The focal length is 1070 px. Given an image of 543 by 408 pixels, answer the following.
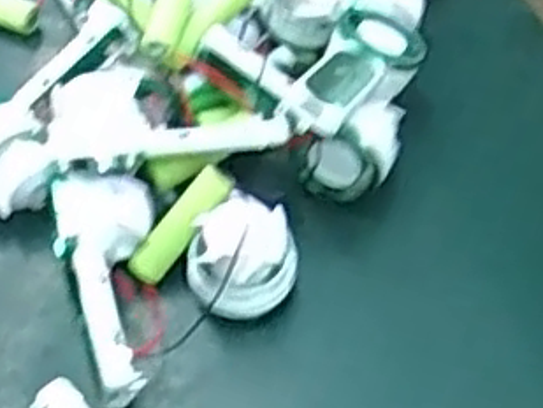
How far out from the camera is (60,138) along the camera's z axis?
1.413 feet

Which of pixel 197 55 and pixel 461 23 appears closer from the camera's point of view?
pixel 197 55

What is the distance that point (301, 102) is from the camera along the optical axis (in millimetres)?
421

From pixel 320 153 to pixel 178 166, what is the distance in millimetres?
60

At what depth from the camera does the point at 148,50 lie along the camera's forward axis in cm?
46.3

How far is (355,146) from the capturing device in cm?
43.8

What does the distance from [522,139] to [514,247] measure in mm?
60

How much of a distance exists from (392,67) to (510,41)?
9.9cm

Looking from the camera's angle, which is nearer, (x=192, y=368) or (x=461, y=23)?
(x=192, y=368)

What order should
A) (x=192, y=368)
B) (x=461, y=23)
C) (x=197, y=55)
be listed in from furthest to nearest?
(x=461, y=23)
(x=197, y=55)
(x=192, y=368)

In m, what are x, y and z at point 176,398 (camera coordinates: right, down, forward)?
(-0.035, 0.072, 0.403)

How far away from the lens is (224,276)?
1.344ft

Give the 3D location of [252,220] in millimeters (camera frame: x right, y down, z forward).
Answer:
(-7, 6, 410)

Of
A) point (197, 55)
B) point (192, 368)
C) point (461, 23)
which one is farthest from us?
point (461, 23)

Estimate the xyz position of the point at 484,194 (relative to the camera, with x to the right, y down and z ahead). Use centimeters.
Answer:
(9.5, -0.4, 47.7)

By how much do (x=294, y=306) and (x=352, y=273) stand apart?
31mm

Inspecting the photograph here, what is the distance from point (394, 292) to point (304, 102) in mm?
89

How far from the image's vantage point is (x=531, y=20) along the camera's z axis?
539mm

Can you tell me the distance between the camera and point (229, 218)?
40.9cm

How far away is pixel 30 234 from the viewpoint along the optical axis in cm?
44.3

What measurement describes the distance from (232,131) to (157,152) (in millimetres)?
31

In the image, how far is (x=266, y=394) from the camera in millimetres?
409
